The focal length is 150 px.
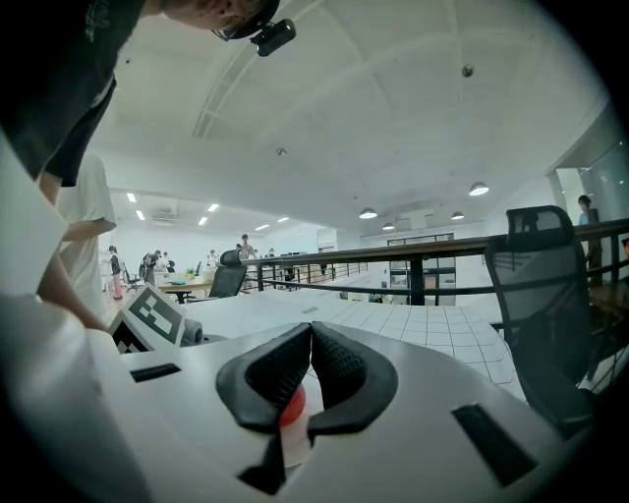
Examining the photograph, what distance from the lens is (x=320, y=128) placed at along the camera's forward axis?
2.40 metres

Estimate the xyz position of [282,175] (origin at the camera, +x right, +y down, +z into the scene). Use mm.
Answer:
(-767, -1805, 3405)

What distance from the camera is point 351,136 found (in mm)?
2589

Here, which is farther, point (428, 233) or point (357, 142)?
point (428, 233)

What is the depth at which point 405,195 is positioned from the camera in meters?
4.76

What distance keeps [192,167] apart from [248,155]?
3.805ft

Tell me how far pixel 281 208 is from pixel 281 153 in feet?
5.64

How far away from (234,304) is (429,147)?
463.2 cm

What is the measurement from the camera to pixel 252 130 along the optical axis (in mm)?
2253

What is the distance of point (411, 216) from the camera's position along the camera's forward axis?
5186mm

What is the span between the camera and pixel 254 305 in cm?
75.0

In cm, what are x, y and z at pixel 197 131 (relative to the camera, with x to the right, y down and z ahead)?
(-202.5, -203.8, 175.6)

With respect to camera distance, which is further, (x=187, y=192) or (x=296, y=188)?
(x=296, y=188)

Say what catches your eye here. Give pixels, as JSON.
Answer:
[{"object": "apple", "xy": [292, 408]}]

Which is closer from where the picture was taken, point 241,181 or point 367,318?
point 367,318

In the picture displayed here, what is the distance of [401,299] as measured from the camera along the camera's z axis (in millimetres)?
6144

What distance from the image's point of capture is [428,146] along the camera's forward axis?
8.470 ft

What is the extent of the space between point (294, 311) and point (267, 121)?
3093 mm
